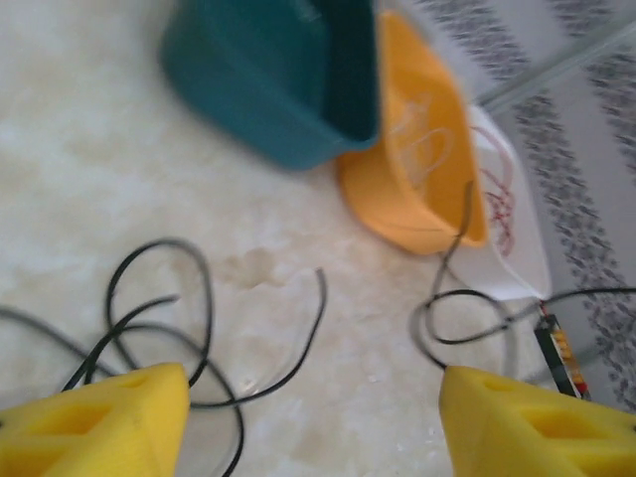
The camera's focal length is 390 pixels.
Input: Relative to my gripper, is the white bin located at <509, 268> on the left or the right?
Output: Right.
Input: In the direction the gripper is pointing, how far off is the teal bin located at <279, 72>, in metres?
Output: 0.301 m.
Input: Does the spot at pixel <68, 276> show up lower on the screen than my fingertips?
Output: No.
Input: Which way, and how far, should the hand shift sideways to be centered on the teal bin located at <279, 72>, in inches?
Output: Left: 1.2 in.
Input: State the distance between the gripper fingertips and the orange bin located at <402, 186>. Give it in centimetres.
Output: 22.6 cm.
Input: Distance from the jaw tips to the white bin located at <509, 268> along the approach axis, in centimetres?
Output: 27.6 cm.
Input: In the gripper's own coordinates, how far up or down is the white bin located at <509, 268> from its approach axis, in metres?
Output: Down: 0.126 m.
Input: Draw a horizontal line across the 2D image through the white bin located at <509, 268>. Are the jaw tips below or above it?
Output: Below.
